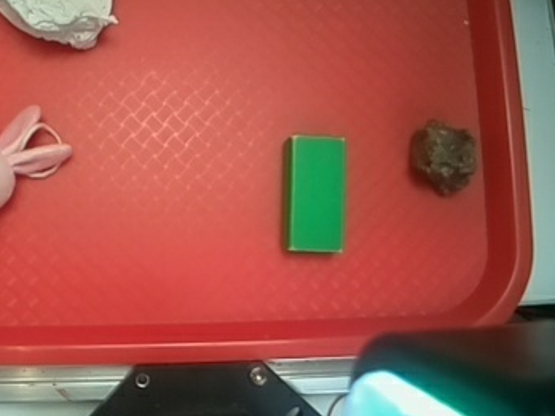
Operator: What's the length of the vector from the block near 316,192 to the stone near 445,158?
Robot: about 72 mm
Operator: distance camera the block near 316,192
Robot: about 291 mm
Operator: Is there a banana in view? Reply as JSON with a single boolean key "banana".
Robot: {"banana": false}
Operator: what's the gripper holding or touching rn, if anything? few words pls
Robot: Nothing that I can see.
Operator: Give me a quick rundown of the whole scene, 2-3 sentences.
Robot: A red textured tray fills most of the view, with a green rectangular block lying on it and a rough brown lump to the block's right. At the left edge there's a pink item with a thin loop, partly cut off, and a crumpled white object sits in the top left corner. Dark hardware, one piece with a bright teal glow, shows along the bottom.
